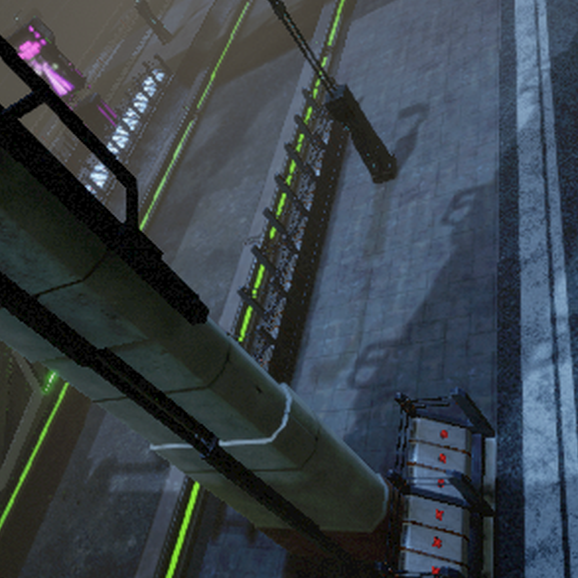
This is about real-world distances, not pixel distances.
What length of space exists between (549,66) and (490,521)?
10277 mm

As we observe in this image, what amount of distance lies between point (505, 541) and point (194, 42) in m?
28.5

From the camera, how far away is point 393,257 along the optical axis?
13385 millimetres

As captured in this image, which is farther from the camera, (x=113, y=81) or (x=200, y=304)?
(x=113, y=81)

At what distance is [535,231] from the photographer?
465 inches

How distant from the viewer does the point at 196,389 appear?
652 cm

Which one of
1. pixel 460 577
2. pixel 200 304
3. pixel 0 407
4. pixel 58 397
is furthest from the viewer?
pixel 58 397

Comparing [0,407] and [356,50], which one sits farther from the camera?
[356,50]

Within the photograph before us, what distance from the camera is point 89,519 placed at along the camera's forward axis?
15.0 m

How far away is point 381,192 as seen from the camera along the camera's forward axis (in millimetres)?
14976

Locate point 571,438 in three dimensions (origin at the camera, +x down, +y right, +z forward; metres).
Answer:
(2.06, 3.82, 9.20)

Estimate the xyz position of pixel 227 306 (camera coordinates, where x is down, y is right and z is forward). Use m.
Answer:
(0.44, -1.64, 16.07)

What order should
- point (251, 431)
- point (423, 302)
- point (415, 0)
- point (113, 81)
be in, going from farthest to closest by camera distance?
point (113, 81), point (415, 0), point (423, 302), point (251, 431)

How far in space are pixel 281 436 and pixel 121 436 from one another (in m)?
10.4

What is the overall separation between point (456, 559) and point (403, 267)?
5964mm

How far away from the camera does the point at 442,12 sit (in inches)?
737

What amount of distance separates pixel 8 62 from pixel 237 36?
2907 cm

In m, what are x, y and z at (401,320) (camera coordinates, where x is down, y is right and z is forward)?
(0.58, 2.04, 12.18)

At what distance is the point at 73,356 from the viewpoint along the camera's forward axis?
6110 millimetres

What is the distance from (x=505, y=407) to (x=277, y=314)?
16.0ft

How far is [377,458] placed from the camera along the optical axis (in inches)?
417

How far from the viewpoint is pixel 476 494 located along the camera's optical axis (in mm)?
8650
